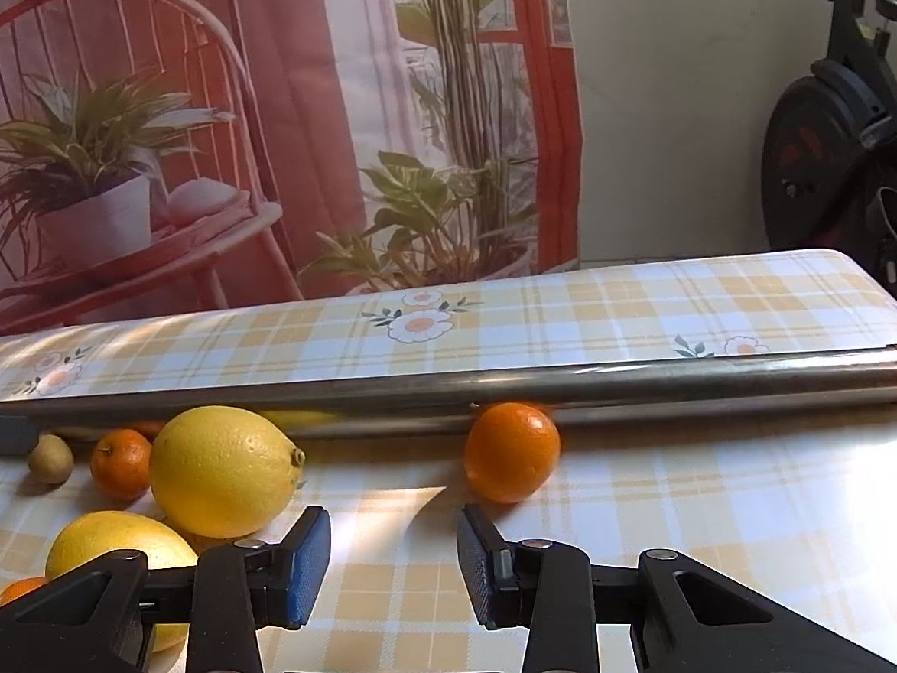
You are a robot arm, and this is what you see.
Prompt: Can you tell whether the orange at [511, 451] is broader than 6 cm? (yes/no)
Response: No

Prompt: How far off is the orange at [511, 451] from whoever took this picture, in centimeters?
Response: 20.5

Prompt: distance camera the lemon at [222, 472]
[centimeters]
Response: 20.3

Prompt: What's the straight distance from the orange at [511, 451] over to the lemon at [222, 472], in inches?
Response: 4.2

